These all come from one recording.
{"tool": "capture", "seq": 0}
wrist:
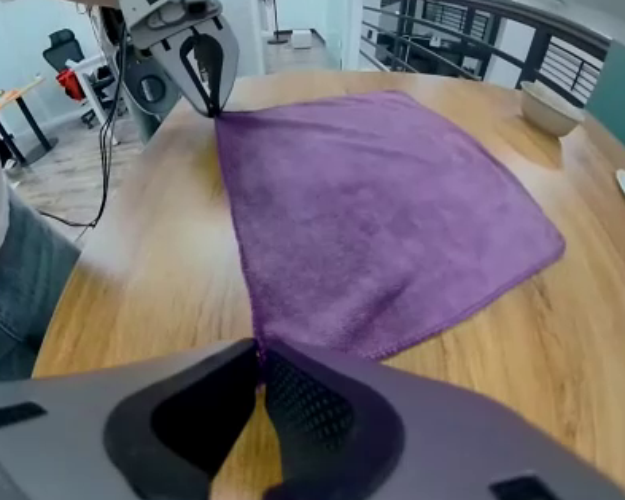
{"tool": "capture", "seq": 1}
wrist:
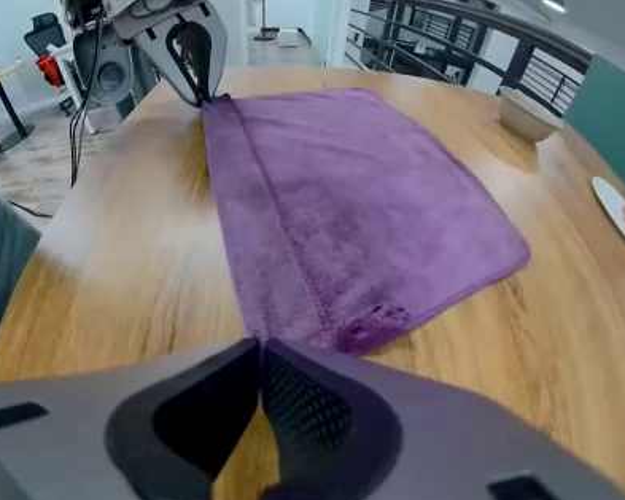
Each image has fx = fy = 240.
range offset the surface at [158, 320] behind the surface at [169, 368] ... 42 mm
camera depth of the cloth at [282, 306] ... 135 mm
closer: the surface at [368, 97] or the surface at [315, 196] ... the surface at [315, 196]
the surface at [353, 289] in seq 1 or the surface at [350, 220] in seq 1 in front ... the surface at [353, 289] in seq 1
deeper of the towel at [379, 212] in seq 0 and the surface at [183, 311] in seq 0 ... the towel at [379, 212] in seq 0
